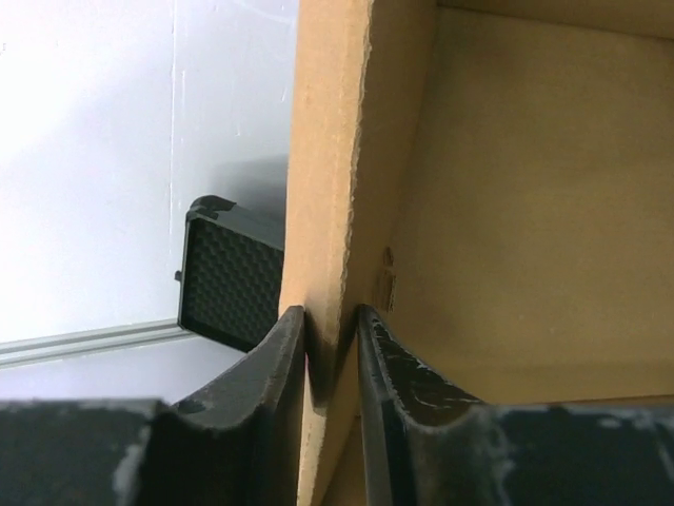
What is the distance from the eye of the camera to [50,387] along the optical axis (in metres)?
0.718

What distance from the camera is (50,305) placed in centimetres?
69.7

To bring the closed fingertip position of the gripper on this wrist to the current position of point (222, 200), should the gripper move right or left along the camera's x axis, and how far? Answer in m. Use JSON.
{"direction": "left", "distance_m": 0.145}

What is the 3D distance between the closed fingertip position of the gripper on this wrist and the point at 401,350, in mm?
49

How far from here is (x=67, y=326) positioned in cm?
74.6

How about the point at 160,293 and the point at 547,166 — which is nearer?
the point at 547,166

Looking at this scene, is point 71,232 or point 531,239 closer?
point 531,239

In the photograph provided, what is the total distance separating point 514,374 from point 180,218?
54.8 centimetres

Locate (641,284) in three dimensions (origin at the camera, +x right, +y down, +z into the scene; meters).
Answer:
(0.150, 0.015, 0.221)

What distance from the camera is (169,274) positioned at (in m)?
0.743

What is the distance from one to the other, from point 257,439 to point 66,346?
832 millimetres

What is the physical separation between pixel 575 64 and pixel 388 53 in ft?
0.350

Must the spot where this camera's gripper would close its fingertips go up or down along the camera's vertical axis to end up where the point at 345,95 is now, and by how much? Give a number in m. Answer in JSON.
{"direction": "up", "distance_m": 0.054}

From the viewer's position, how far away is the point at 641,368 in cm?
24.3

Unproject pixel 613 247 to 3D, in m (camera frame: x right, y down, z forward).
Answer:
(0.129, -0.003, 0.211)

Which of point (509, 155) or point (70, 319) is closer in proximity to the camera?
point (509, 155)

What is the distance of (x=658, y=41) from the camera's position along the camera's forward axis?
0.174 m

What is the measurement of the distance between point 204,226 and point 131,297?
27.0cm

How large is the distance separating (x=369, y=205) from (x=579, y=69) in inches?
4.53

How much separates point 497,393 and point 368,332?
0.152 metres

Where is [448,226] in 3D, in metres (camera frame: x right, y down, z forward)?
(0.049, -0.012, 0.200)

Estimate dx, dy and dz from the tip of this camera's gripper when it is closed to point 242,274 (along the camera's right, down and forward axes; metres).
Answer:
(-0.132, 0.012, 0.496)

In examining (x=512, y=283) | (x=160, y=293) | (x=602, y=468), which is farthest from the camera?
(x=160, y=293)

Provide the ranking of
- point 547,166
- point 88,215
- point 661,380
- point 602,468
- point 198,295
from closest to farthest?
point 602,468 → point 547,166 → point 661,380 → point 88,215 → point 198,295

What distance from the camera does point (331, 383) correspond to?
0.129m

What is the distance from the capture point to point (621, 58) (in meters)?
0.176

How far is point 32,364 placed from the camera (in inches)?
28.79
